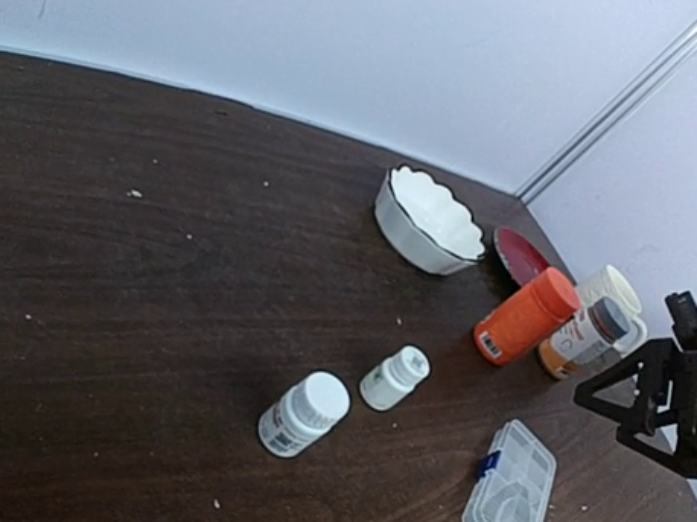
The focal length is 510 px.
If the cream mug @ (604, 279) were moved to exactly where the orange bottle @ (544, 305) is, would it look bigger in the photo? Return JSON.
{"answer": "yes"}
Swinging the camera right or left: which one points it more away from the cream mug? Return JSON.
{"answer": "left"}
Would the horizontal pixel coordinate of the centre be smaller than that of the cream mug? Return JSON.
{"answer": "yes"}
Does hugging the left side of the frame give more or less clearance from the orange bottle @ (544, 305) than hugging the right side? Return JSON.
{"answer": "more"}
Which wording, closer to or farther from, turns 'the orange bottle @ (544, 305) is ___ the lens than the cream mug' into an incorrect statement? Return JSON.
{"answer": "farther from"}
